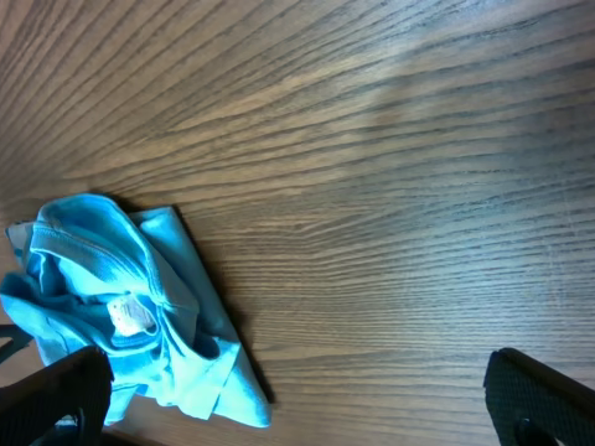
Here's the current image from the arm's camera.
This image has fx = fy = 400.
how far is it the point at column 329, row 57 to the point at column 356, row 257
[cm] 10.1 centimeters
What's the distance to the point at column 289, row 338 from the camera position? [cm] 27.8 centimeters
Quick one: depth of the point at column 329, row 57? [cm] 17.0 centimeters
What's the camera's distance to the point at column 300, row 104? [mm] 187 millimeters
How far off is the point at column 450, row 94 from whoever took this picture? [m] 0.155 meters
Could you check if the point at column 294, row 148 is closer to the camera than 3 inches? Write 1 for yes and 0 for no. 0
